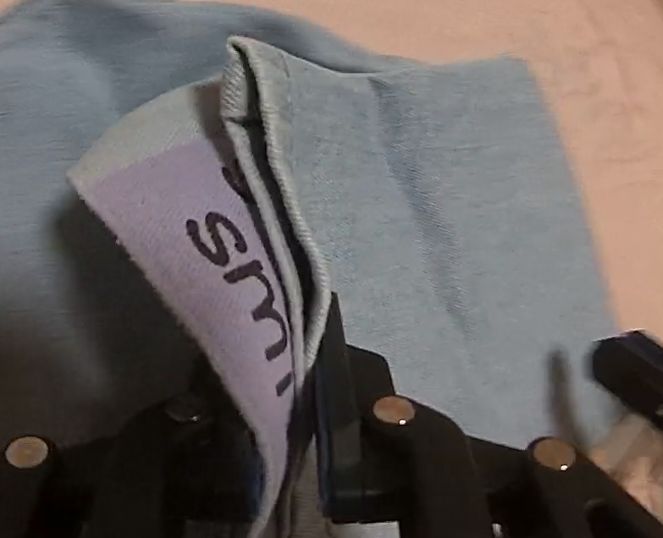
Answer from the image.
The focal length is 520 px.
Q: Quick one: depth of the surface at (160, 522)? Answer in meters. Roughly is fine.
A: 0.06 meters.
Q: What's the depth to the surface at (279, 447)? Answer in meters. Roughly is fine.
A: 0.09 meters.
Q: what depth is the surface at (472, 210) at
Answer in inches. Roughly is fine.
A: 8 inches.
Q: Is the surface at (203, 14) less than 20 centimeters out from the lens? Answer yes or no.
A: Yes.
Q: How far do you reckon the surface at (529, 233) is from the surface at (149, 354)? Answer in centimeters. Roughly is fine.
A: 16 centimeters.
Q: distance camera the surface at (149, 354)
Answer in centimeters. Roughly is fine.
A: 13 centimeters.
